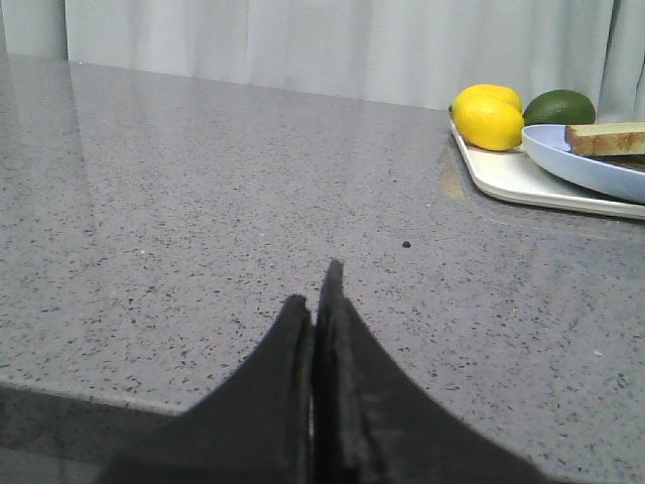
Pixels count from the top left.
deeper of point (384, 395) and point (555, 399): Point (555, 399)
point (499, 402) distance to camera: 21 cm
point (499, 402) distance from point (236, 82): 66 cm
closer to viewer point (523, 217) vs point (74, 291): Point (74, 291)
